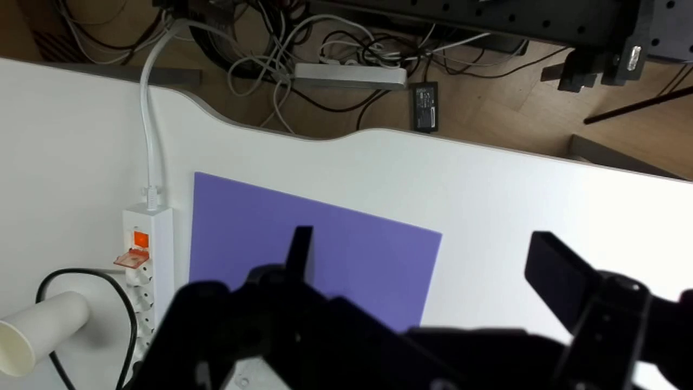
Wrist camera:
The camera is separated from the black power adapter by 131.8 centimetres.
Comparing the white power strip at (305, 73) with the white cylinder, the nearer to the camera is the white cylinder.
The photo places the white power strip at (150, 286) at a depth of 54.9 centimetres.
